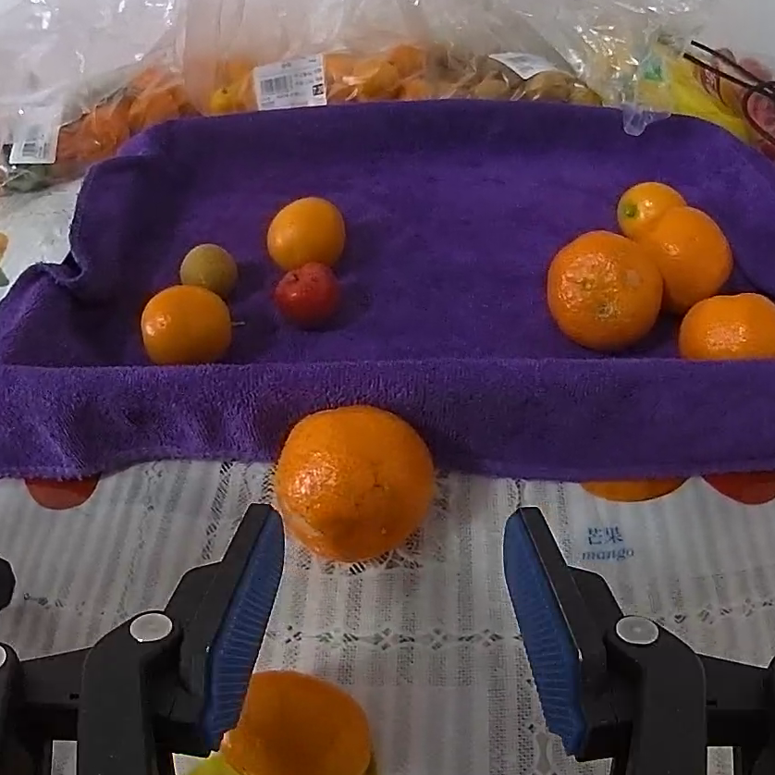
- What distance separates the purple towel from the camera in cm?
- 15.5 centimeters
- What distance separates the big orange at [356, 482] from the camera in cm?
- 13.7 centimeters
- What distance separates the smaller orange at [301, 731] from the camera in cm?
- 10.5 centimeters
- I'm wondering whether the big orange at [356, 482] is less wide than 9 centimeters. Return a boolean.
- true
